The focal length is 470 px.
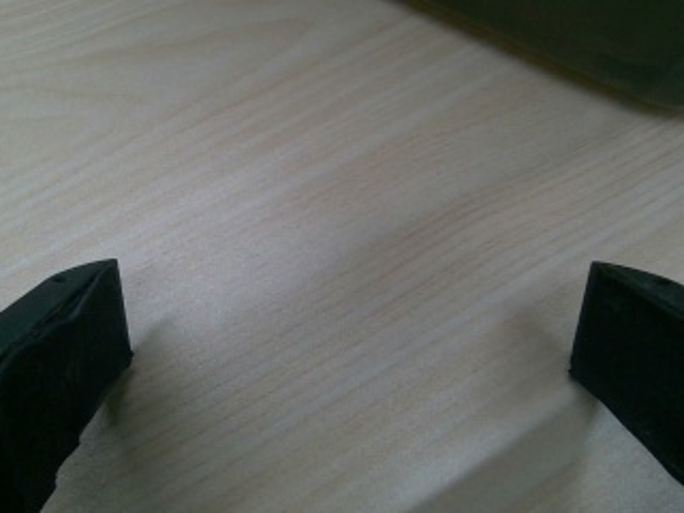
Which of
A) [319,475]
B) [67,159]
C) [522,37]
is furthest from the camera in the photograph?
[522,37]

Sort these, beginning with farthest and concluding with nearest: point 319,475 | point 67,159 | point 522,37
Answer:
point 522,37, point 67,159, point 319,475

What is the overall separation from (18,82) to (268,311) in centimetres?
10.2

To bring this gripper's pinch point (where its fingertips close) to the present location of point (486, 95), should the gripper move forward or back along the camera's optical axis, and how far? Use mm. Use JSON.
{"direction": "forward", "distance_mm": 21}

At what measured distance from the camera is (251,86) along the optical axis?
13.1 cm

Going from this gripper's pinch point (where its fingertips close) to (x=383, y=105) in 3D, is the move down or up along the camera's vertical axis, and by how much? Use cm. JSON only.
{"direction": "up", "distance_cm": 5.0}

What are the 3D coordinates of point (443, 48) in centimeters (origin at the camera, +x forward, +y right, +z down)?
(14.2, 3.0, -6.3)

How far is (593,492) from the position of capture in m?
0.09

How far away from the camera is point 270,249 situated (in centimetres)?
10.9

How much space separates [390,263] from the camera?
0.360 feet

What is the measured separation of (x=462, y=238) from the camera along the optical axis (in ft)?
0.38

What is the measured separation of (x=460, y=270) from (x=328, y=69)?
0.231 feet

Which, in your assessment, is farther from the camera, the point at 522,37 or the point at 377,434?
the point at 522,37

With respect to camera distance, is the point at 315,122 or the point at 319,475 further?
the point at 315,122

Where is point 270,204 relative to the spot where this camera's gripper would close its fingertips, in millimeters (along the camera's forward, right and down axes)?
(1, -19, -21)

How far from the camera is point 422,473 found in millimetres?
91

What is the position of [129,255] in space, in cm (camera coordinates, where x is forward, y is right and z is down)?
(10.6, -5.0, 0.0)

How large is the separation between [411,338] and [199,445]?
0.161 feet

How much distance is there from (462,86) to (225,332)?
0.10 meters

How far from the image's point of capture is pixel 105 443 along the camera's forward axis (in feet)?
0.29

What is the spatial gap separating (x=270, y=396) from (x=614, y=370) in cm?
6.3

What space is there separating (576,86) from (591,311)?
83 millimetres

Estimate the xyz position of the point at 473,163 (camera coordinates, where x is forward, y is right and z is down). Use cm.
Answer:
(12.4, 3.4, -2.4)

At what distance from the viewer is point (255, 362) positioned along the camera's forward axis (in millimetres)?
98

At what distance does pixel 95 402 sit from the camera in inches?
2.87

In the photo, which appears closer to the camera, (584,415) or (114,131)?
(584,415)

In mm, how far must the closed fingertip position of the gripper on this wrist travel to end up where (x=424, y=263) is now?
19
